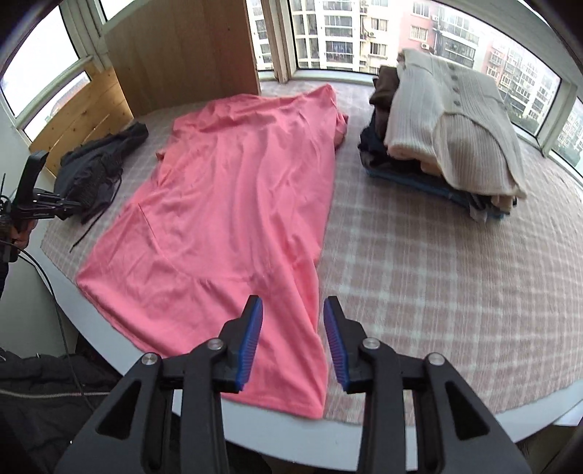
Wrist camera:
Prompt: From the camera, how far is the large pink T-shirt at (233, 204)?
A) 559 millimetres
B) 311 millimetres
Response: B)

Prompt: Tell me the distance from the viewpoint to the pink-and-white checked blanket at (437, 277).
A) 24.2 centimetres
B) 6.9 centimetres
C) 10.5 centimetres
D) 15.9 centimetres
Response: A)

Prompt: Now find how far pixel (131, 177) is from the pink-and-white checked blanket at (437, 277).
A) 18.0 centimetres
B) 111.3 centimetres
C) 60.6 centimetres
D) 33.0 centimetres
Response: C)

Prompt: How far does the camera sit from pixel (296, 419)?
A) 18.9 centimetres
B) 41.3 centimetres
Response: A)

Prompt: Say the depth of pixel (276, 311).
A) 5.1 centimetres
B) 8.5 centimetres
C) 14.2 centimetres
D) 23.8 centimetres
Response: D)

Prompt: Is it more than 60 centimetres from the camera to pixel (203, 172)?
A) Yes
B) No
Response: B)

